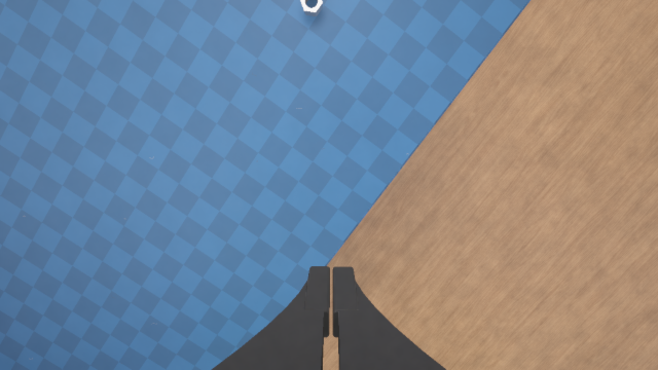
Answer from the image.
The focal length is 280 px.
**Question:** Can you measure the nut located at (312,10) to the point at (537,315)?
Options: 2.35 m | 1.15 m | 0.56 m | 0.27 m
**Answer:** 1.15 m

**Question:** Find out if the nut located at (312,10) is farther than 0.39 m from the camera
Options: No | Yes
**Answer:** No

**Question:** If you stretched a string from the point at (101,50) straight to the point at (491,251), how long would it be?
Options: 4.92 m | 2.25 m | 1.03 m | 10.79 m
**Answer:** 1.03 m

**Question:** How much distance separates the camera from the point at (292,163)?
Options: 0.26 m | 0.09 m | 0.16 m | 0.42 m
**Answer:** 0.26 m

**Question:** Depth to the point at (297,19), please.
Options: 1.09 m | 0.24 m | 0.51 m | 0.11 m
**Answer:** 0.24 m

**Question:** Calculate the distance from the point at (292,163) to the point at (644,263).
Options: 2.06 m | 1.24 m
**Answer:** 1.24 m

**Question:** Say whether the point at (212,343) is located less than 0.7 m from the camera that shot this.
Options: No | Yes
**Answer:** Yes

